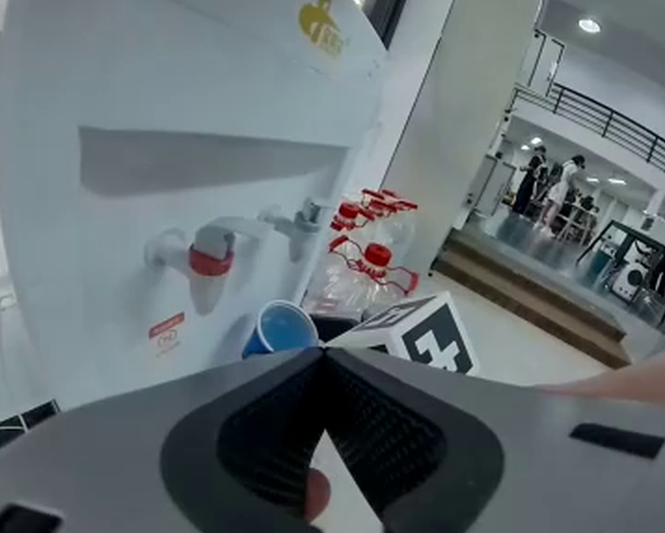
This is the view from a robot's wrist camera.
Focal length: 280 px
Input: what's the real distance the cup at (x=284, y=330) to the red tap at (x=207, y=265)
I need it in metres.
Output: ~0.189 metres
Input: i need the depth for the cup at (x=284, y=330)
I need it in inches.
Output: ~12.7 inches
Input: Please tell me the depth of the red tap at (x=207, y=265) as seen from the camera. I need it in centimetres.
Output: ~15.0 centimetres
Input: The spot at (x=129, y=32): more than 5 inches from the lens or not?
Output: No
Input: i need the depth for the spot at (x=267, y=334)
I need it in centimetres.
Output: ~30.9 centimetres
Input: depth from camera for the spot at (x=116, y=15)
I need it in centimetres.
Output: ~5.0 centimetres
